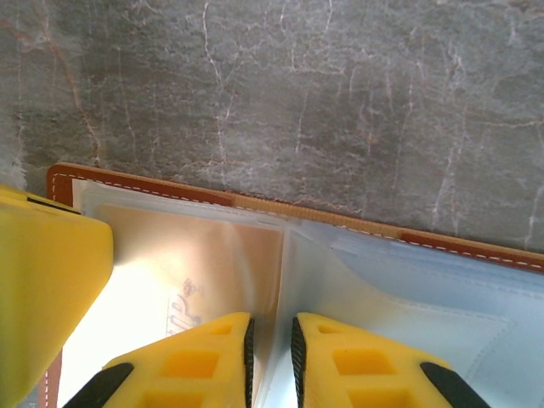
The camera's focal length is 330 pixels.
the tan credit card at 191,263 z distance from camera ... 9 cm
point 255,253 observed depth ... 9 cm
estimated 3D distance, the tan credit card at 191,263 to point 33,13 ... 8 cm
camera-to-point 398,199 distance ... 8 cm
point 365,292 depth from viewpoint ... 9 cm
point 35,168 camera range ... 10 cm
